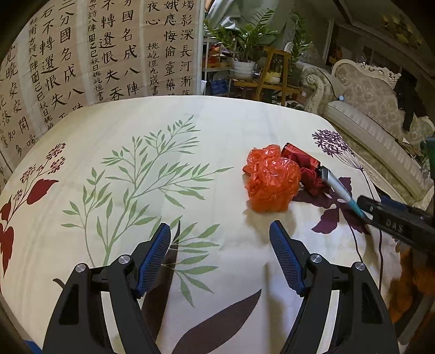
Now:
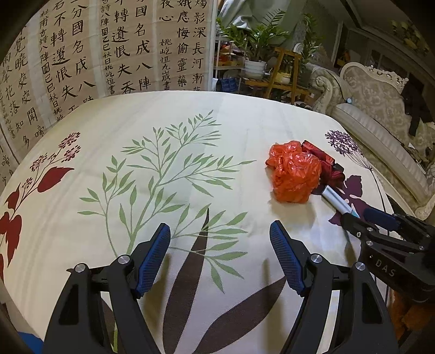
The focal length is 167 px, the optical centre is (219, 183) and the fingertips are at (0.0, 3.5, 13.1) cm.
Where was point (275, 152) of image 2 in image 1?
[253, 157]
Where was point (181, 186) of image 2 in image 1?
[154, 197]
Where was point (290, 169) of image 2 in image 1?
[264, 177]
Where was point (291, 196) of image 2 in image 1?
[268, 206]
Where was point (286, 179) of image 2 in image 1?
[260, 188]
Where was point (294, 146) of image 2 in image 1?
[272, 151]
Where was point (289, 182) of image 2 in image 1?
[264, 192]
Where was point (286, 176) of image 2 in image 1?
[261, 186]
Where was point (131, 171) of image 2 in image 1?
[108, 184]
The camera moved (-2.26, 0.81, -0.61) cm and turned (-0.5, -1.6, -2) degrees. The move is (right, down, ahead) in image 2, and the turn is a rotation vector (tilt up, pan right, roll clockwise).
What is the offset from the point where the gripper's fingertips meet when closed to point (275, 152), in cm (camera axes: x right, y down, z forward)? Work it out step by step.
Same point in image 1: (253, 157)
Lens distortion: too large to triangulate
Depth by eye: about 19.0 cm
Right of the camera: about 6.7 cm
Down from the camera: about -3.7 cm
From the fingertips = (right, down, depth) - fingertips = (6.7, -3.7, 19.0) - (0.0, 3.5, 13.1) = (6.7, -7.2, 5.9) cm
Would the fingertips close on that exact spot? no
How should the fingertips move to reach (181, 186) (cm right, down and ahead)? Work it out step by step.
Same point in image 1: (154, 197)
Lens distortion: too large to triangulate
Depth by eye: about 16.8 cm
Right of the camera = (x - centre x) * depth / focal length = (181 - 219) * 16.8 / 167 = -3.8 cm
Down from the camera = (y - centre y) * depth / focal length = (186 - 183) * 16.8 / 167 = 0.3 cm
From the fingertips = (right, down, depth) - fingertips = (-3.8, 0.3, 16.8) - (0.0, 3.5, 13.1) = (-3.8, -3.2, 3.7) cm
Would the fingertips close on that exact spot? no
